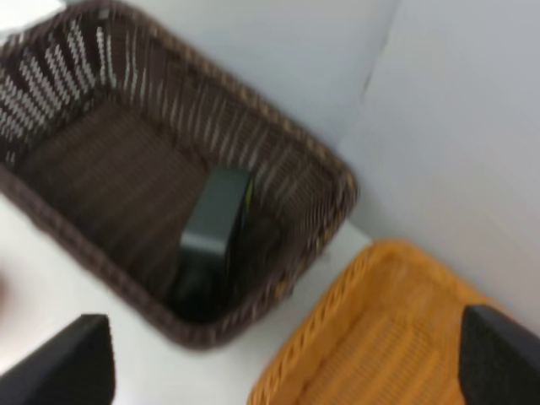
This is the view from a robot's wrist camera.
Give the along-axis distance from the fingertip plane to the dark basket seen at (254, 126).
~13.6 inches.

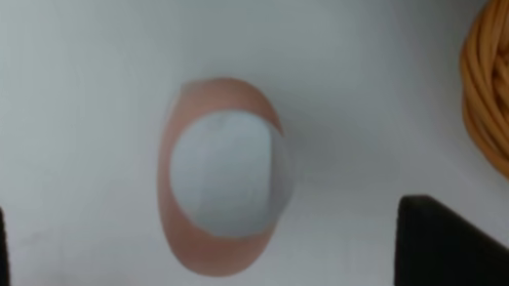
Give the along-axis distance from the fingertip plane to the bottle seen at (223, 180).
~1.3 inches.

